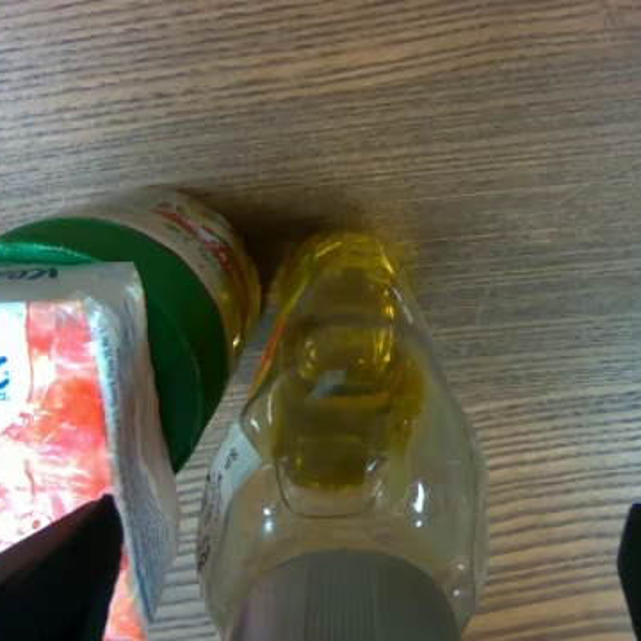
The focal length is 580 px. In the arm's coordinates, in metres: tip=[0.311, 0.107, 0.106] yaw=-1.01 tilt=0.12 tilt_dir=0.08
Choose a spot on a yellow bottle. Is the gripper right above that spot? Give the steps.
Yellow bottle: pixel (314, 492)
Where the gripper would land: (368, 526)
Gap right in the image ≈ -0.009 m
Gap up in the image ≈ 0.004 m
Image right, in the arm's axes = (cos(yaw), sin(yaw)) = (cos(-1.01), sin(-1.01)) = (0.532, -0.847)
Image up, in the arm's axes = (-sin(yaw), cos(yaw)) = (0.847, 0.532)
Move = gap right × image right + gap up × image up = -0.009 × (0.532, -0.847) + 0.004 × (0.847, 0.532) = (-0.001, 0.010) m
Goal = tip + move = (0.311, 0.107) + (-0.001, 0.010) = (0.310, 0.117) m
Length of the move = √((-0.001)² + 0.010²) = 0.010 m
Lined up (within 0.02 m)? 0.010 < 0.02, so yes
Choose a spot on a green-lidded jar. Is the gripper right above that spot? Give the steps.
Green-lidded jar: pixel (148, 228)
Where the gripper would land: (368, 526)
Gap right in the image ≈ -0.050 m
Gap up in the image ≈ 0.040 m
Image right, in the arm's axes = (cos(yaw), sin(yaw)) = (cos(-1.01), sin(-1.01)) = (0.532, -0.847)
Image up, in the arm's axes = (-sin(yaw), cos(yaw)) = (0.847, 0.532)
Move = gap right × image right + gap up × image up = -0.050 × (0.532, -0.847) + 0.040 × (0.847, 0.532) = (0.007, 0.064) m
Goal = tip + move = (0.311, 0.107) + (0.007, 0.064) = (0.318, 0.171) m
Length of the move = √(0.007² + 0.064²) = 0.064 m
Lined up (within 0.02 m)? 0.064 ≥ 0.02, so no
